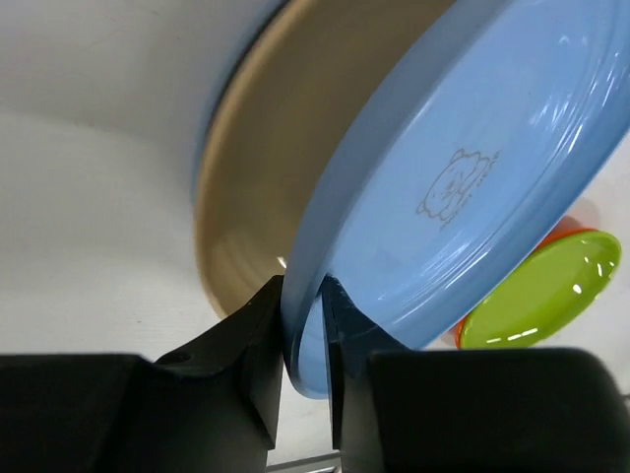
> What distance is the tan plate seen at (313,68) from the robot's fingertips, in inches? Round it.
3
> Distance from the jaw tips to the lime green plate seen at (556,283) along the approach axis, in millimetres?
103
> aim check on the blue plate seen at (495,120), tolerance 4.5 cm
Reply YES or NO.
NO
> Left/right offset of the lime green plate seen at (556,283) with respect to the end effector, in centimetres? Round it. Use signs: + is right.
22
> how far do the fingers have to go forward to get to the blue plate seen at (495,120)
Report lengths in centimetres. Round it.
5
